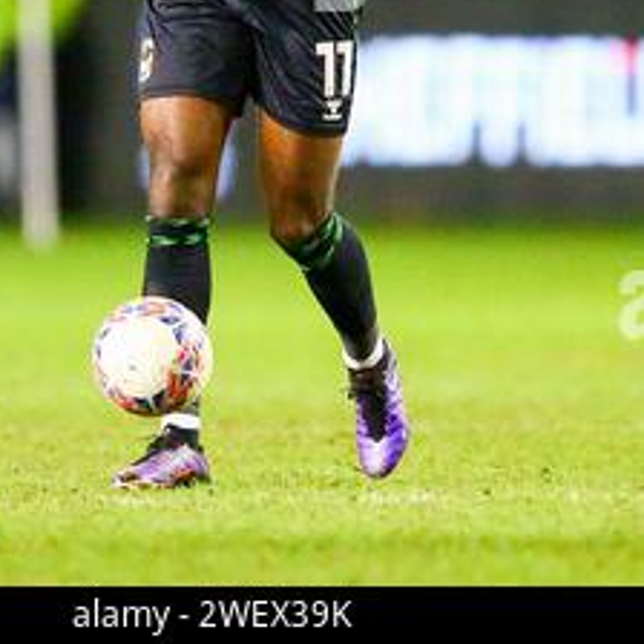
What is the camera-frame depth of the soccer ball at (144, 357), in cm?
738.7
